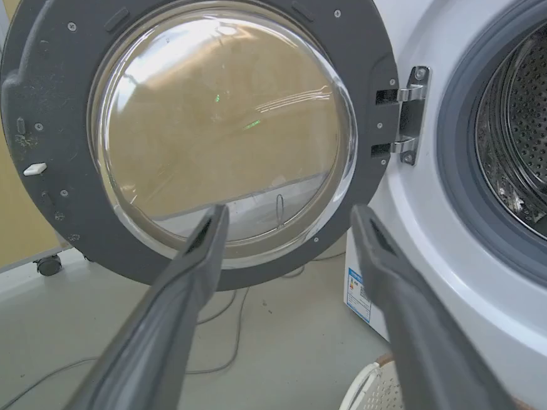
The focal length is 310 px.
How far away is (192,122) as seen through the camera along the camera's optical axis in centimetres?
32.8

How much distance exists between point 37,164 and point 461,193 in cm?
51.1

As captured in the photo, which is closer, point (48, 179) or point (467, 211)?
point (48, 179)

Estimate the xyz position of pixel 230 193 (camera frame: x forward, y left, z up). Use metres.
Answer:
(0.366, 0.051, 0.014)

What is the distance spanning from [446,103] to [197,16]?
31.7 centimetres

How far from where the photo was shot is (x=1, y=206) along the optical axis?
78.4 centimetres

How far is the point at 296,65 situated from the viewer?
327 mm

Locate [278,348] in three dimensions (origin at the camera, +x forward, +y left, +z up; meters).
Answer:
(0.660, -0.011, -0.307)

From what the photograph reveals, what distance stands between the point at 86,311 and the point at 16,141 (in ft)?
1.983

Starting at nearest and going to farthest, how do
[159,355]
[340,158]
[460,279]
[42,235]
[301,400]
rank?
[159,355] → [340,158] → [460,279] → [301,400] → [42,235]

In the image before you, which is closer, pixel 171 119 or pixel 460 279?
pixel 171 119

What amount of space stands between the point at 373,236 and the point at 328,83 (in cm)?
29.4

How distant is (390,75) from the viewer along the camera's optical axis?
376 millimetres

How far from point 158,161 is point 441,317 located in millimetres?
321

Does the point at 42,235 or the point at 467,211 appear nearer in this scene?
the point at 467,211

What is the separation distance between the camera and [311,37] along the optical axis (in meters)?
0.334

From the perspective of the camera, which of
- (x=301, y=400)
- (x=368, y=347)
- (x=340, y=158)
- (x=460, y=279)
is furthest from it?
(x=368, y=347)

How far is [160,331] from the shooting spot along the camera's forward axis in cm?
6.7

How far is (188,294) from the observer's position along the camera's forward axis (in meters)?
0.078

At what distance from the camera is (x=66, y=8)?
0.273m

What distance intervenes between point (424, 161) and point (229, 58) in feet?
1.011

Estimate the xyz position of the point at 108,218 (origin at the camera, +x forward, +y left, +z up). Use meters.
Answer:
(0.372, 0.197, -0.016)

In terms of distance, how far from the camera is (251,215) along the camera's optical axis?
38.5cm
